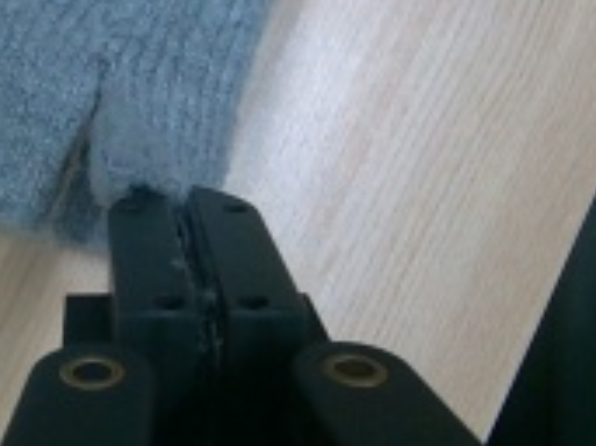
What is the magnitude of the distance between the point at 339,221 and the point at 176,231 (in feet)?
0.25

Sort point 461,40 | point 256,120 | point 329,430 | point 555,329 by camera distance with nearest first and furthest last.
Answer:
point 329,430, point 256,120, point 461,40, point 555,329

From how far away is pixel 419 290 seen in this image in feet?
0.58

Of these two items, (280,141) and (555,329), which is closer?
(280,141)

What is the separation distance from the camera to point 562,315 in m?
0.21

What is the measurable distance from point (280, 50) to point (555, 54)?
2.66 inches

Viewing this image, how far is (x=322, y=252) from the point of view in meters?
0.17

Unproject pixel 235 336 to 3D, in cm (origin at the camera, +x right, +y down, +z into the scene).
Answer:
(-0.7, 1.2, 8.3)

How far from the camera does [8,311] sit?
0.468 feet

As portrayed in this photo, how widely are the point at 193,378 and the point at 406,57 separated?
4.55 inches

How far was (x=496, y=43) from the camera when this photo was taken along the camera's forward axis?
189mm

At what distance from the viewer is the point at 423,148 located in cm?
18.0

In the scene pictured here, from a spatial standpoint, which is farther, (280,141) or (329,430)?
(280,141)

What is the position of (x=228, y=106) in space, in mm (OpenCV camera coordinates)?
(-13, -21, 141)

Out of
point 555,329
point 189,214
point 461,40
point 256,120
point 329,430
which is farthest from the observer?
point 555,329

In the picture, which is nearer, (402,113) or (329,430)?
(329,430)

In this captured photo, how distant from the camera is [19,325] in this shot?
14.3cm

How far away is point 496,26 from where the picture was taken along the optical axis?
0.19m

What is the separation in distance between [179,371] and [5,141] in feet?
0.18

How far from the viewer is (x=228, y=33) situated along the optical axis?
0.14 meters

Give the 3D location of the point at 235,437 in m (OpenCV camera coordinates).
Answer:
(-0.007, 0.024, 0.084)
